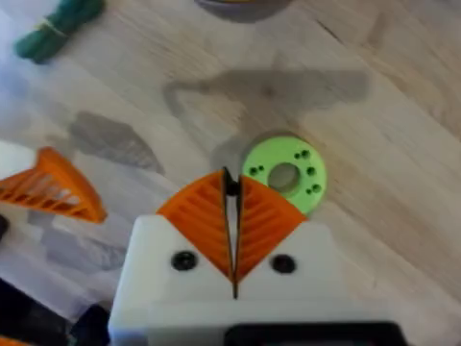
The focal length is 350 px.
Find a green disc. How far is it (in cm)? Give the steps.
Pixel: (280, 153)
Edge pixels: (255, 146), (325, 191)
Span in pixels = √((325 - 255)² + (191 - 146)²) = 83 px
True span ≈ 8.8 cm
Depth = focal length × true span / span in pixels = 350 × 8.8 / 83 = 37.1 cm
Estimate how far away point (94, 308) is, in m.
0.42
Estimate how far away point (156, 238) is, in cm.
14.5
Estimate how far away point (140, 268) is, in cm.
13.2
